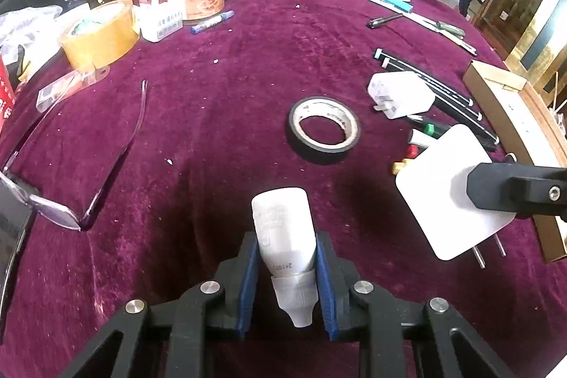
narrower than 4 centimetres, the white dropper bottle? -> yes
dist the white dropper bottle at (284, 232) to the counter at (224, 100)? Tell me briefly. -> Roughly 15.4 centimetres in a straight line.
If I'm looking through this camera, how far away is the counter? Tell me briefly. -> Somewhere near 21.9 centimetres.
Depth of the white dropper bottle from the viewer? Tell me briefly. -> Looks like 10.6 centimetres.
